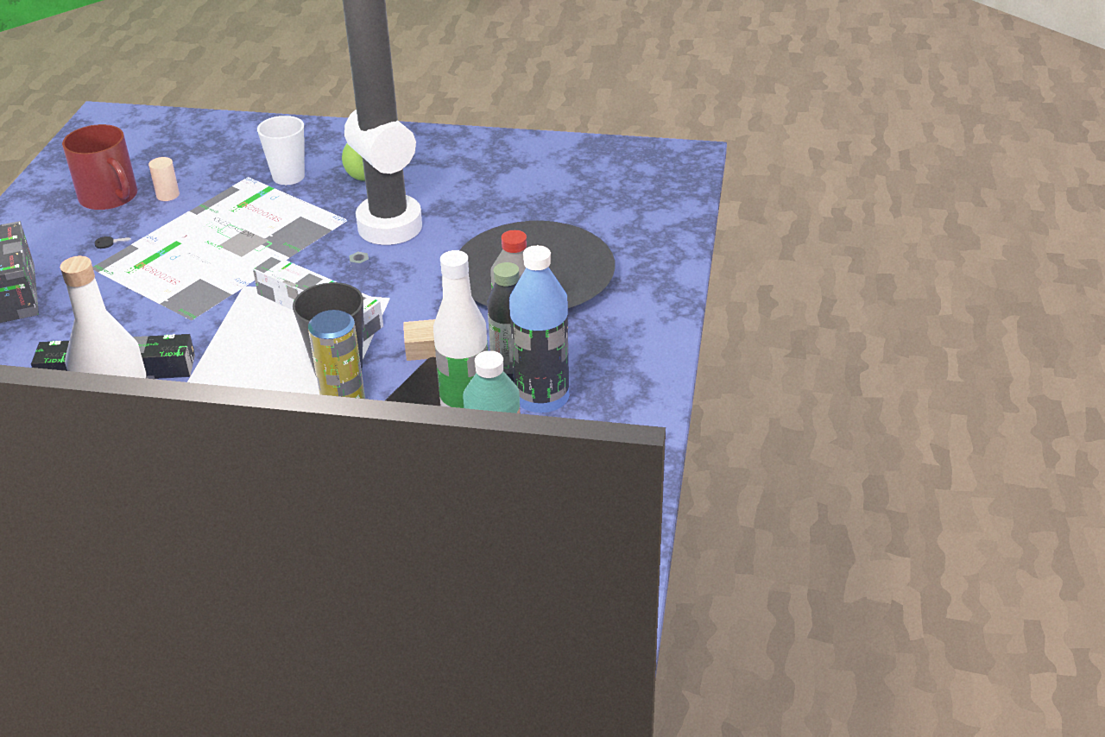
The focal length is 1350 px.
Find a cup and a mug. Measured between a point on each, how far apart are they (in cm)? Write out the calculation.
Cup: pixel (284, 148), depth ≈ 200.0 cm
Mug: pixel (100, 166), depth ≈ 196.2 cm
Gap across the image ≈ 26.1 cm
Depth gap = 200.0 − 196.2 = 3.8 cm
Straight-line distance = √(gap across the image² + depth gap²) = √(26.1² + 3.8²) = 26.4 cm
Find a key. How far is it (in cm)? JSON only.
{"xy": [108, 242], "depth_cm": 193.1}
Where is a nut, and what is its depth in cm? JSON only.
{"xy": [359, 261], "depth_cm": 186.1}
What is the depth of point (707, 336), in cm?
289.6
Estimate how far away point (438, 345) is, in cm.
153.0
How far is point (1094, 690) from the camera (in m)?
2.158
